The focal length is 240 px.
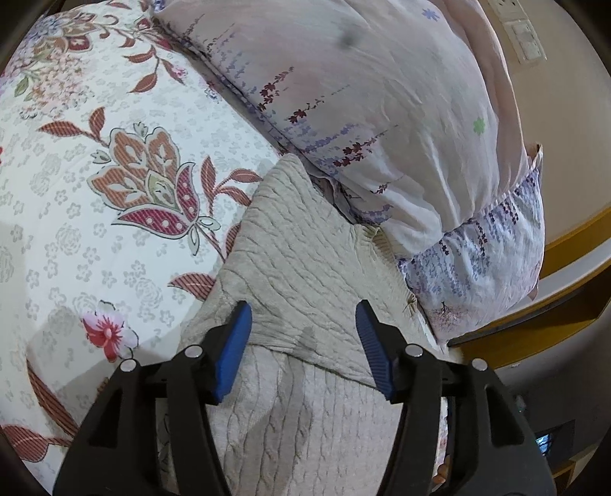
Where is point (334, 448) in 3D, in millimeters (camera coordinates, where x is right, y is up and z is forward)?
(23, -155, 132)

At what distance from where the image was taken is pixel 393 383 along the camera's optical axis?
6.5 centimetres

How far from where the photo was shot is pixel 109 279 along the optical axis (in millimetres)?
78

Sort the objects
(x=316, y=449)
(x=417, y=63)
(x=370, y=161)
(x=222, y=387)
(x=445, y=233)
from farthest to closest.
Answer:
(x=445, y=233)
(x=370, y=161)
(x=417, y=63)
(x=316, y=449)
(x=222, y=387)

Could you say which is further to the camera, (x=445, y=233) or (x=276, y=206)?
(x=445, y=233)

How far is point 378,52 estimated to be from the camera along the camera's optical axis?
0.15m

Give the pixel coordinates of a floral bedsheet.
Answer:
(96,183)

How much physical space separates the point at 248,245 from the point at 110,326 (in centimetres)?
9.4

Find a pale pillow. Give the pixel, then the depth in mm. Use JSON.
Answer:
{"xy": [382, 95], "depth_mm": 174}

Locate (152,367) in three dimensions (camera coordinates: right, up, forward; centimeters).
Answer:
(-5.8, -4.5, 6.7)

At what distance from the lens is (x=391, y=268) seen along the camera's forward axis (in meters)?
0.35

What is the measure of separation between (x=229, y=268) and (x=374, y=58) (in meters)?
0.21

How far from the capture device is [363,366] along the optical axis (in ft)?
0.67

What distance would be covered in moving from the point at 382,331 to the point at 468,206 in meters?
0.32

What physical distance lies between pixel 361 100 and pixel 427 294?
0.40m

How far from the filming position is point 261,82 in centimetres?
17.8

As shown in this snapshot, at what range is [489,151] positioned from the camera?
0.21 meters

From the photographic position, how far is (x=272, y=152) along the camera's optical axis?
0.736 feet

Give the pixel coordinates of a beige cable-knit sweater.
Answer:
(302, 244)

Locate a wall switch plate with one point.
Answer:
(525, 38)

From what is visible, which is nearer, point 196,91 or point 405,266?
point 196,91
